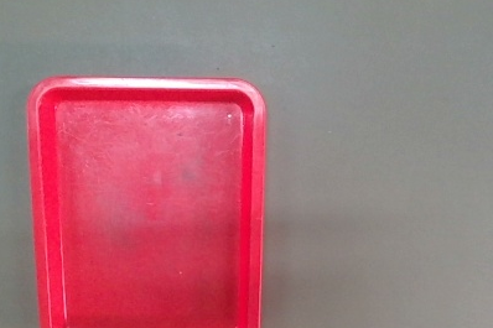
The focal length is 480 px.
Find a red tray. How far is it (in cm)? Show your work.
Location: (144, 219)
Opposite edges: (34, 219), (263, 219)
Span in the image = 263 - 34 = 229 px
Physical span ≈ 26.4 cm
Depth = focal length × physical span / span in the image = 480 × 26.4 / 229 = 55.3 cm
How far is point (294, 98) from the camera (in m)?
0.56
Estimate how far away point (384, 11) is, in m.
0.54
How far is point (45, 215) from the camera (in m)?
0.55
